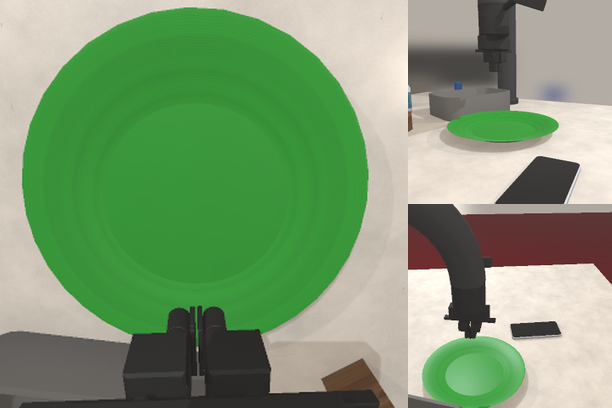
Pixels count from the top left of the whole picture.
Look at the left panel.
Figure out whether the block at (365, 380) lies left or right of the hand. right
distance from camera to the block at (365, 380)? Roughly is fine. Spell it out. thirty-one centimetres
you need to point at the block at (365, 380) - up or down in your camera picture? down
